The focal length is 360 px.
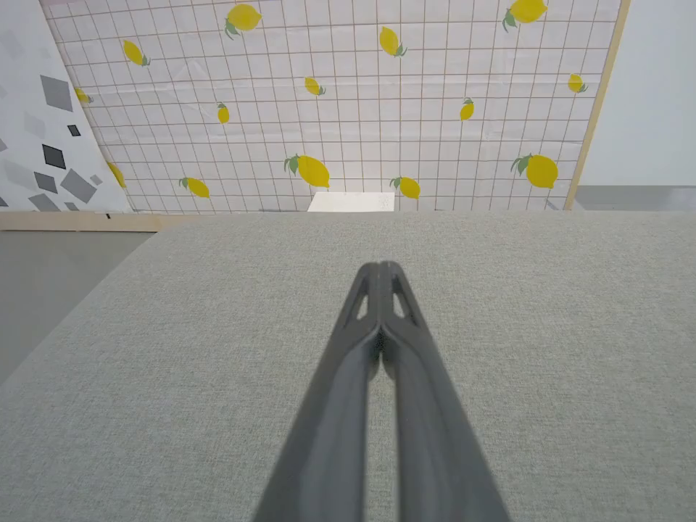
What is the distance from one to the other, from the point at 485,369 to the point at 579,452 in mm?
71

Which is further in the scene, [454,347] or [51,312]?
[51,312]

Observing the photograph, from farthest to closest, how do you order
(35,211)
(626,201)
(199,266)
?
(35,211)
(626,201)
(199,266)

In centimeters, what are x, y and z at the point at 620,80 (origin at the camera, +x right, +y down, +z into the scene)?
(72.9, -48.5, 87.6)

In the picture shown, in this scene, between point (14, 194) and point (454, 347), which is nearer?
point (454, 347)

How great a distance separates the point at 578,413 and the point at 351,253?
241 mm

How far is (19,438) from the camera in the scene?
0.25 m

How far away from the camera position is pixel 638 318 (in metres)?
0.27

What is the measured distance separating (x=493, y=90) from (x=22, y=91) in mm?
1181

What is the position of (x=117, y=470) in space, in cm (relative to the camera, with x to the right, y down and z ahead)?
(-14.2, 12.9, 22.3)

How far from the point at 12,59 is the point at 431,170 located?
1.08 meters

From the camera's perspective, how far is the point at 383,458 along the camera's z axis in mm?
210

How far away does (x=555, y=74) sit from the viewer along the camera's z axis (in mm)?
736

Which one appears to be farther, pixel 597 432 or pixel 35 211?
pixel 35 211

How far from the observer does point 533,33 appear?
2.286 feet

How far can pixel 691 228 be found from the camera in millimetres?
371

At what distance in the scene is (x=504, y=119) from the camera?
2.652ft

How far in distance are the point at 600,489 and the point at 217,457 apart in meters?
0.22

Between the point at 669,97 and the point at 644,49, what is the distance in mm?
162

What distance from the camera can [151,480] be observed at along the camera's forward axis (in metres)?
0.22

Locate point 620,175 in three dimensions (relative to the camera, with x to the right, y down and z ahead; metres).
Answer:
(0.841, -0.265, 1.029)

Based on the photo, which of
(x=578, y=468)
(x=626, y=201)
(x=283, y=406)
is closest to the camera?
(x=578, y=468)

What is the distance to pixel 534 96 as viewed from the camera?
2.523 ft
